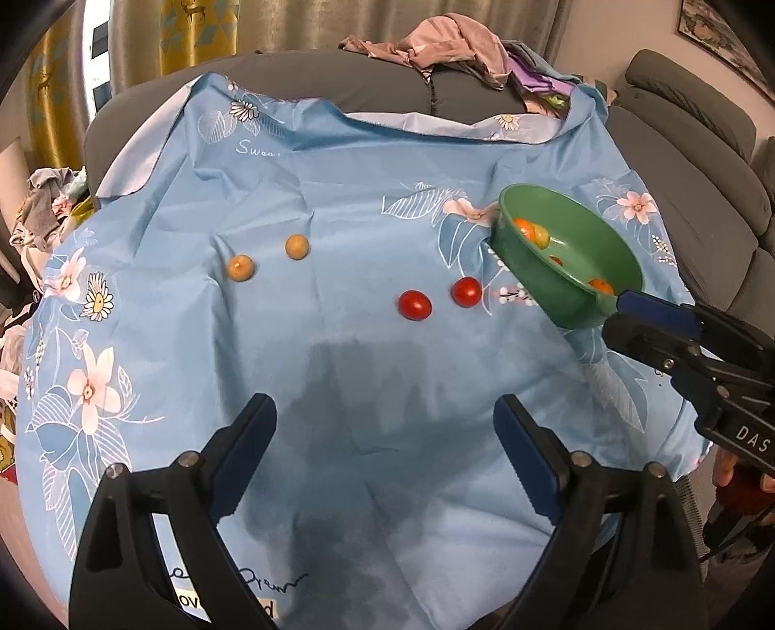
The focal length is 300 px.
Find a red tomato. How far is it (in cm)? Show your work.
Location: (466, 291)
Endpoints: (456, 281), (478, 303)
Apparent size = sqrt((478 - 456)**2 + (303 - 281)**2) = 31 px
Actual size ~ 2.9 cm
Distance = focal length * actual size / apparent size = 300 * 2.9 / 31 = 28.1 cm
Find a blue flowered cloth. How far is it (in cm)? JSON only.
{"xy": [386, 508], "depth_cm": 14.5}
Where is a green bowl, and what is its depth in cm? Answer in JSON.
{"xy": [590, 250], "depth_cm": 35.1}
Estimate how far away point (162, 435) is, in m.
0.166
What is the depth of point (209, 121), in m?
0.365
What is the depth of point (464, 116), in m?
0.548
